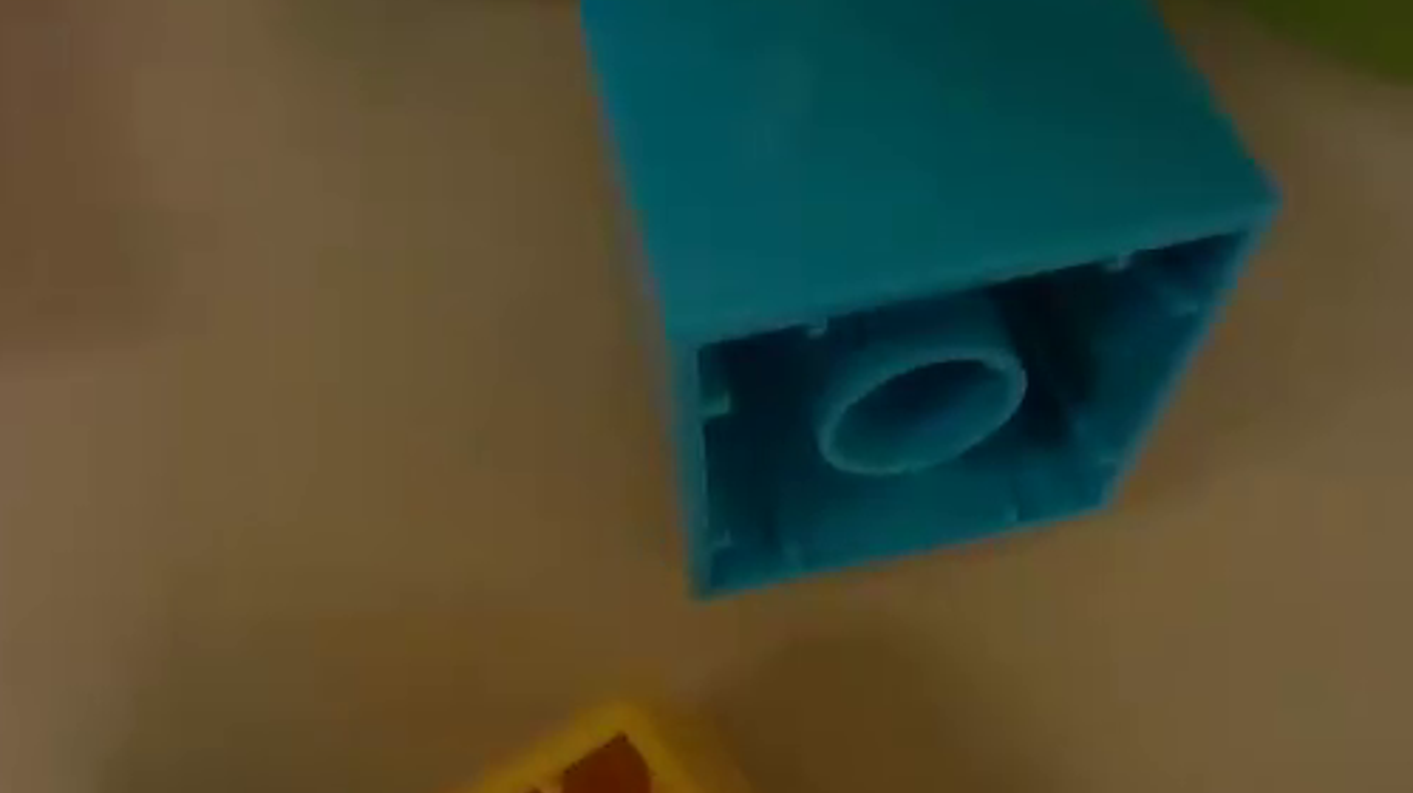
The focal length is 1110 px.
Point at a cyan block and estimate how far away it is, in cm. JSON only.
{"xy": [950, 208], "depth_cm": 5.8}
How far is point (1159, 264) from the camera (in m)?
0.064
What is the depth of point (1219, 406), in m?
0.093
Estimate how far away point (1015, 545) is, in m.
0.095
